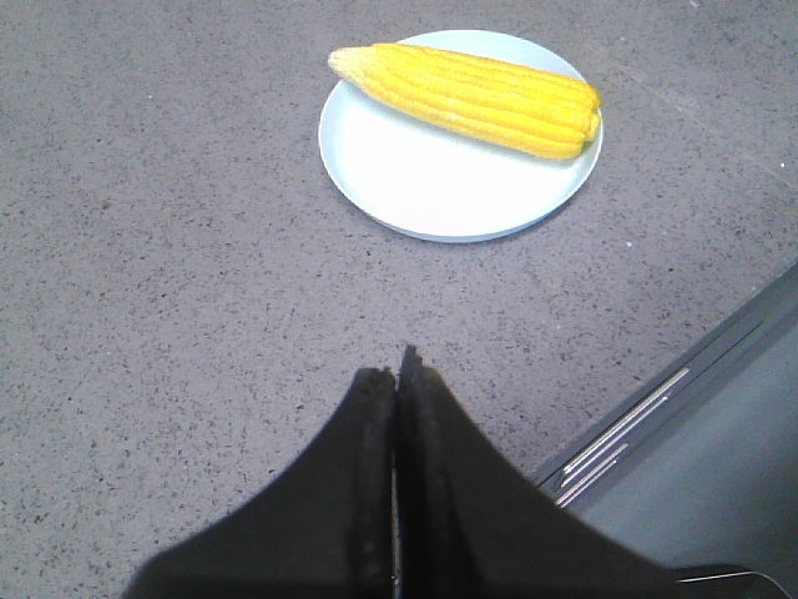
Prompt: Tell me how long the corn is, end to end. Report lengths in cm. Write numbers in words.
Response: Nineteen centimetres.

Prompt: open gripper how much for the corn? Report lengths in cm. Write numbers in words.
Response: Five centimetres.

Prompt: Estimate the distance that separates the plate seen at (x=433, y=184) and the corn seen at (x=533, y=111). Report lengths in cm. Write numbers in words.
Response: Eight centimetres.

